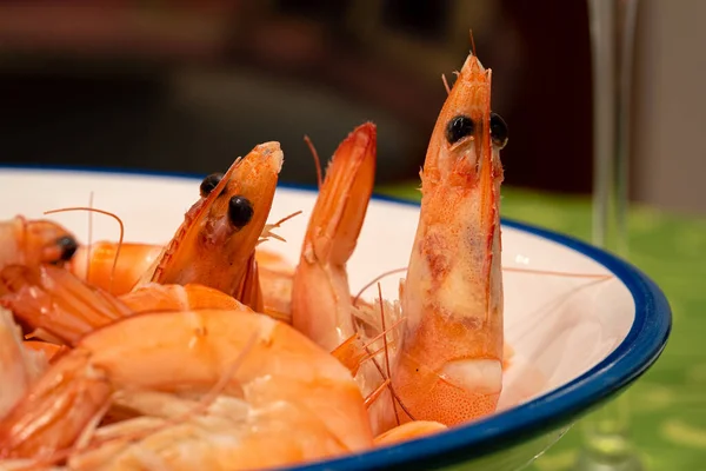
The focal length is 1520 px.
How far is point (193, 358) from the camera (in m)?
0.25
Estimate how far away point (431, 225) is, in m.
0.31
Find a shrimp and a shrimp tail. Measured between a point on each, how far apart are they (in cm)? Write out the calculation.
Shrimp: at (437, 270), depth: about 30.1 cm
Shrimp tail: at (333, 240), depth: about 32.6 cm
Offset across the image: about 2.2 cm
Depth offset = 32.6 - 30.1 = 2.5 cm
Straight-line distance = sqrt(offset across the image^2 + depth offset^2) = sqrt(2.2^2 + 2.5^2) = 3.3 cm
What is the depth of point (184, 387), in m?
0.25
